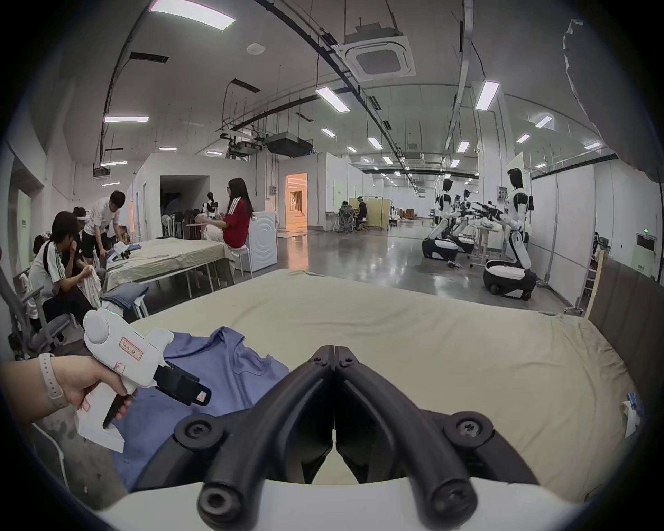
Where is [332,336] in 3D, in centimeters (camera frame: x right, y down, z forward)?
(0.3, 21.7, 58.5)

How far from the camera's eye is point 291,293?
89.8cm

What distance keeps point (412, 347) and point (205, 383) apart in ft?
1.848

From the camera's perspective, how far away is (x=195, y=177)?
5.459 metres

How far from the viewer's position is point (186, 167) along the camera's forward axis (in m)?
4.903

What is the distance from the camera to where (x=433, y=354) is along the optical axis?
476mm

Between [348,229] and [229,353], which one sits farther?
[348,229]

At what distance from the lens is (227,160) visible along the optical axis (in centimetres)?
612.3

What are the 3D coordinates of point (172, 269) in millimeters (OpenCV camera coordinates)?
(-1298, 29, 1266)

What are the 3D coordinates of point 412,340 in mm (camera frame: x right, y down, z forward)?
(248, 231, 550)

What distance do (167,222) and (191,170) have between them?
203.0 cm

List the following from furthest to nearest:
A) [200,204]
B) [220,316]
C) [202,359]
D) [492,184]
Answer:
[200,204], [492,184], [220,316], [202,359]

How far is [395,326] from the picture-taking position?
629 mm

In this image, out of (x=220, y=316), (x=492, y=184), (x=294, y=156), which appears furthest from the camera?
(x=294, y=156)

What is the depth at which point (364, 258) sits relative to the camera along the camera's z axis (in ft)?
12.228

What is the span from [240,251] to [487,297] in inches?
117.52

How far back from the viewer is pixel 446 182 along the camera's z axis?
316.8 centimetres

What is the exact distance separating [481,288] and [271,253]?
3.057m

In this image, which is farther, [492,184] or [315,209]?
[315,209]

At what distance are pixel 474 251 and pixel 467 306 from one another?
449.4 cm

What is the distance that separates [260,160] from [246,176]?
2.841 feet

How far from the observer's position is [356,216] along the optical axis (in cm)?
705.5

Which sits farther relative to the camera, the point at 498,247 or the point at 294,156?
the point at 294,156
